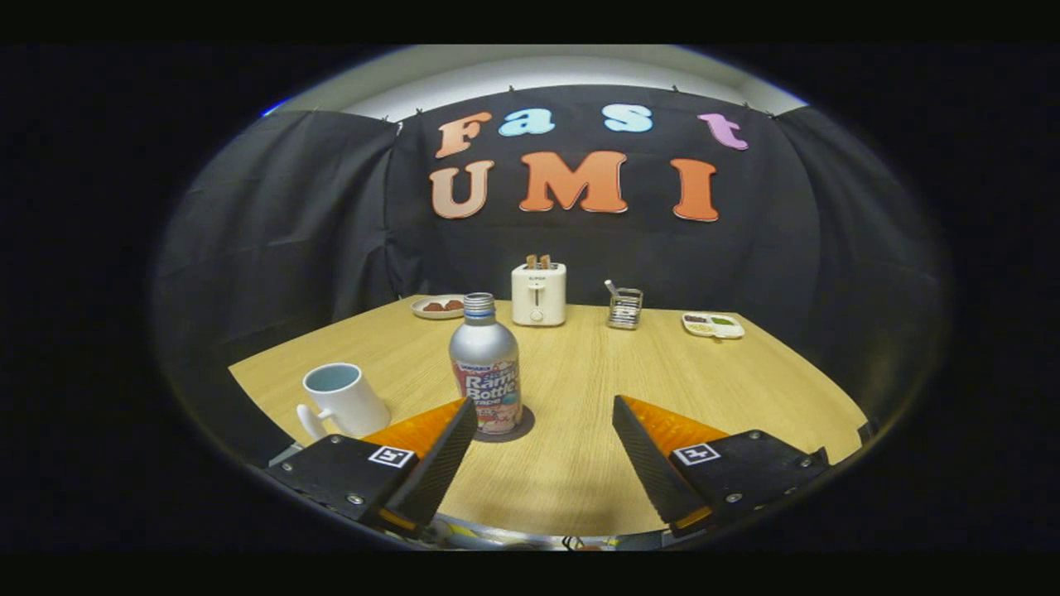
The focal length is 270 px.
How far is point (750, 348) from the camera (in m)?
0.456
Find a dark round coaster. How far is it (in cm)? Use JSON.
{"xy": [520, 429], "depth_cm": 28.6}
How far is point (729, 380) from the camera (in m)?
0.352
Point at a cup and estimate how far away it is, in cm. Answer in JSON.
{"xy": [344, 399], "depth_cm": 20.8}
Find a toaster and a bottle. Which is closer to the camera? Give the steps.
Toaster: pixel (538, 293), depth ≈ 67.7 cm
Bottle: pixel (486, 373), depth ≈ 23.7 cm
Compare the depths: 23.7 < 67.7
Closer: bottle
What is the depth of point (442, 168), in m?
0.941
